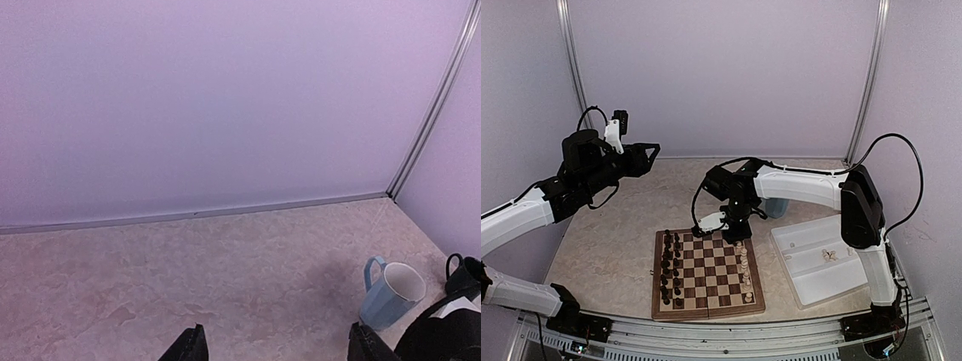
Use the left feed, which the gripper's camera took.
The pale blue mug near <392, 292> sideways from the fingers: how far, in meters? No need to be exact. right by 0.18
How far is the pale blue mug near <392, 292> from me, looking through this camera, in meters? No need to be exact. 0.41
